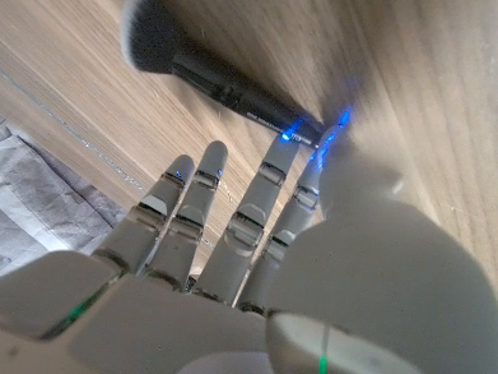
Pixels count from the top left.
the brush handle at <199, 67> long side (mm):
79
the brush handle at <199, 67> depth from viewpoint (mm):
136
